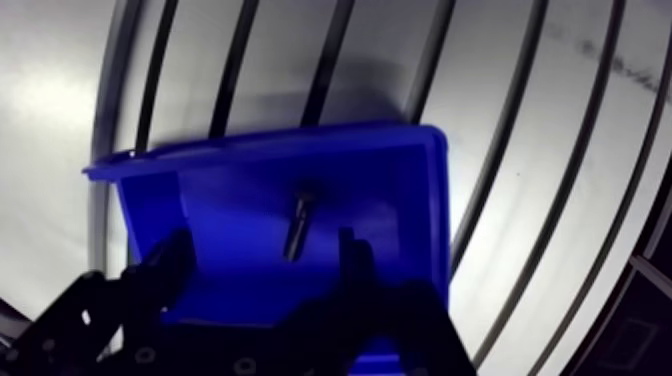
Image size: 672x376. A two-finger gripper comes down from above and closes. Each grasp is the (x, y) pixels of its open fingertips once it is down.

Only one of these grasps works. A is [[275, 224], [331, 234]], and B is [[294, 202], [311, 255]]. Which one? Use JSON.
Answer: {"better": "A", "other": "finger_hits_object"}

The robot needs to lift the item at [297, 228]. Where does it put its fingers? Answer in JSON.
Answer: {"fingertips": [[271, 217], [336, 231]]}

